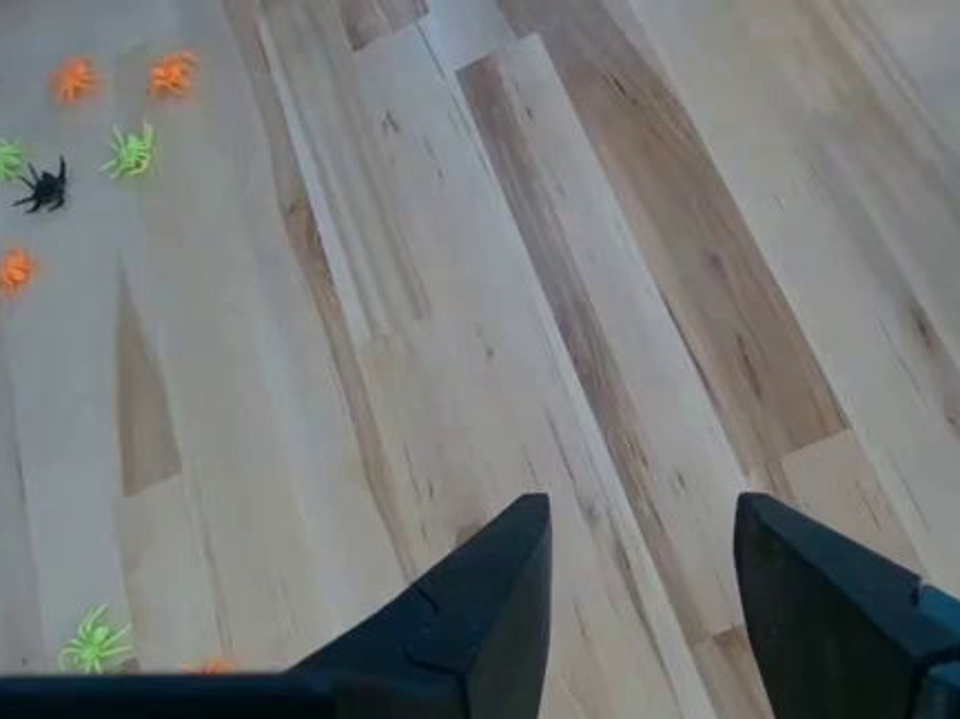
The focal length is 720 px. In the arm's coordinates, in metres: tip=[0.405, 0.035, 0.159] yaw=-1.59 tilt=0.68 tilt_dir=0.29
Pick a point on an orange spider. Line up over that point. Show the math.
Orange spider: pixel (169, 74)
Going straight down, the gripper lands at: (724, 576)
Offset right in the picture ≈ -0.279 m
Offset up in the picture ≈ 0.264 m
Picture right, in the arm's axes = (cos(yaw), sin(yaw)) = (cos(-1.59), sin(-1.59)) = (-0.019, -1.000)
Picture up, in the arm's axes = (-sin(yaw), cos(yaw)) = (1.000, -0.019)
Move = offset right × picture right + offset up × picture up = -0.279 × (-0.019, -1.000) + 0.264 × (1.000, -0.019) = (0.269, 0.274) m
New position = tip + move = (0.405, 0.035) + (0.269, 0.274) = (0.674, 0.309) m
Length of the move = √(0.269² + 0.274²) = 0.384 m
Lined up already (within 0.02 m)? 0.384 ≥ 0.02, so no
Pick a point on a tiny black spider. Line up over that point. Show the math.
Tiny black spider: pixel (47, 187)
Going straight down, the gripper lands at: (724, 576)
Offset right in the picture ≈ -0.346 m
Offset up in the picture ≈ 0.204 m
Picture right, in the arm's axes = (cos(yaw), sin(yaw)) = (cos(-1.59), sin(-1.59)) = (-0.019, -1.000)
Picture up, in the arm's axes = (-sin(yaw), cos(yaw)) = (1.000, -0.019)
Move = offset right × picture right + offset up × picture up = -0.346 × (-0.019, -1.000) + 0.204 × (1.000, -0.019) = (0.211, 0.342) m
New position = tip + move = (0.405, 0.035) + (0.211, 0.342) = (0.616, 0.377) m
Length of the move = √(0.211² + 0.342²) = 0.402 m
Lined up already (within 0.02 m)? 0.402 ≥ 0.02, so no
